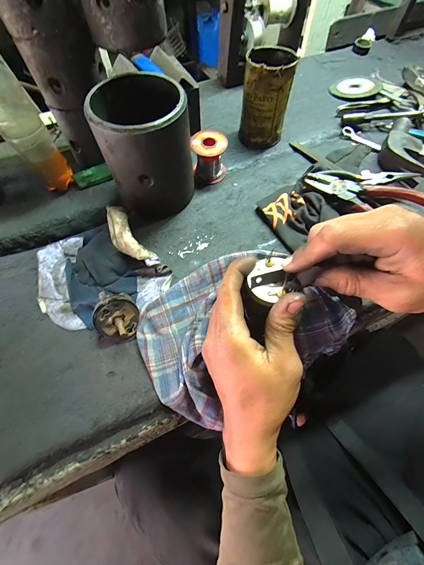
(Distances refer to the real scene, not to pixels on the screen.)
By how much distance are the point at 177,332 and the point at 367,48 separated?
2.804ft

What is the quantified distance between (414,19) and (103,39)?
0.847 meters

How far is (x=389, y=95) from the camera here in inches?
19.85

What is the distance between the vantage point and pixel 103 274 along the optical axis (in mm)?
310

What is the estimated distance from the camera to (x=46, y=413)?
0.832 ft

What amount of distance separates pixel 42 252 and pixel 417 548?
0.582 metres

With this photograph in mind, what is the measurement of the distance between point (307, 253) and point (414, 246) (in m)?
0.066

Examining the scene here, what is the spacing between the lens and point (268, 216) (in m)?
0.351

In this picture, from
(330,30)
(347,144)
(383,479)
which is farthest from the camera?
(330,30)

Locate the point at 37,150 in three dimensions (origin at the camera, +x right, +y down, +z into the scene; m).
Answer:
(-0.238, -0.181, 0.339)

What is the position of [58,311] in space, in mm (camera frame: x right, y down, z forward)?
(-187, 36, 301)

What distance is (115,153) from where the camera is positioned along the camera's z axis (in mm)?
273

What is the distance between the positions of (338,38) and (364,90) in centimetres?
26.3

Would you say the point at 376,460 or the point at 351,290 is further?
the point at 376,460

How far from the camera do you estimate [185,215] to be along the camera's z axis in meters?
0.369

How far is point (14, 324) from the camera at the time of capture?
0.974 ft

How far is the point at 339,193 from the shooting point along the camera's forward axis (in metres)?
0.345

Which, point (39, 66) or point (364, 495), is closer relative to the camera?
point (39, 66)

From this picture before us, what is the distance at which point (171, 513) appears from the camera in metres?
0.370

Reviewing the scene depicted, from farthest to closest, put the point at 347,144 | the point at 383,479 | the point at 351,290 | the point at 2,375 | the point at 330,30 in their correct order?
the point at 330,30 → the point at 347,144 → the point at 383,479 → the point at 2,375 → the point at 351,290

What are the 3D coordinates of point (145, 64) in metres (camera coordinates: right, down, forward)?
(-0.110, -0.360, 0.408)

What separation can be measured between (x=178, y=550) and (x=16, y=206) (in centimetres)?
55.1

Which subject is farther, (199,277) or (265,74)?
(265,74)
